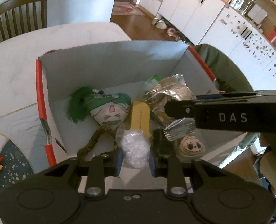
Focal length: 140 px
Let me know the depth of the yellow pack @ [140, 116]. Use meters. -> roughly 0.228 m
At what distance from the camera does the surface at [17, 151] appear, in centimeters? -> roughly 17.2 cm
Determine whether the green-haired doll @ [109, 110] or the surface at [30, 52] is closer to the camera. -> the green-haired doll @ [109, 110]
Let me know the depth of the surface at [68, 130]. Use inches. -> roughly 8.6 in
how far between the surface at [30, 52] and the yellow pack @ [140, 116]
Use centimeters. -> roughly 32.9 cm
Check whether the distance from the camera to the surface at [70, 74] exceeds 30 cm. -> no
